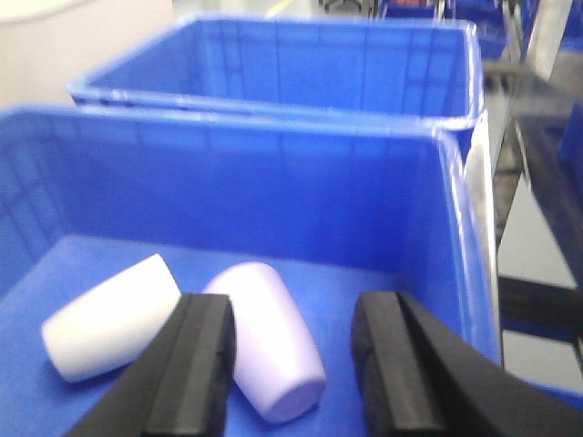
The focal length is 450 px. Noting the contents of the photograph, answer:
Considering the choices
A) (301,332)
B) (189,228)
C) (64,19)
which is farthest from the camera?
(64,19)

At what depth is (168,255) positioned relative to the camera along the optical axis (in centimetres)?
48.5

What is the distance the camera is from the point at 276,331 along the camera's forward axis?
1.075 ft

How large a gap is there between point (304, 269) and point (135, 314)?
0.173m

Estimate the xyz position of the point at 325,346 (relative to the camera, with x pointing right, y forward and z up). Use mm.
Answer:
(30, 389, -124)

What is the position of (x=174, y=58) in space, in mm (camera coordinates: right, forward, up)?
(-168, 650, 209)

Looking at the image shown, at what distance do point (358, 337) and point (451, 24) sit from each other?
0.608m

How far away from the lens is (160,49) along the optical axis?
618 mm

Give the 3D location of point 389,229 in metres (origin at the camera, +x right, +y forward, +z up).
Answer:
(0.091, 0.416, -0.025)

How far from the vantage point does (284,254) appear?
466 mm

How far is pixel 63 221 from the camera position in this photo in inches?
19.73

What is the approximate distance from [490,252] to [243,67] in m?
0.479

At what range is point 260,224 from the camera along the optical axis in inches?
17.66

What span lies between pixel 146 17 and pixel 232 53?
136 mm

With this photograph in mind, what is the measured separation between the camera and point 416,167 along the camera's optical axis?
37.1cm

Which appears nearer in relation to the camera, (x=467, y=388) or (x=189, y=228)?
(x=467, y=388)

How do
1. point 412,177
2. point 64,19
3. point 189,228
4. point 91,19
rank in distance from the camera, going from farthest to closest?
point 91,19 → point 64,19 → point 189,228 → point 412,177

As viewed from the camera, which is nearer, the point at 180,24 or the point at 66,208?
the point at 66,208

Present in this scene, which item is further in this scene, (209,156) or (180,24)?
(180,24)

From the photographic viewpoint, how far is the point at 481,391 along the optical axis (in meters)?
0.071

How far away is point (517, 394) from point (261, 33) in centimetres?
68.2

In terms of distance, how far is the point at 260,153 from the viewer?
40.0 centimetres
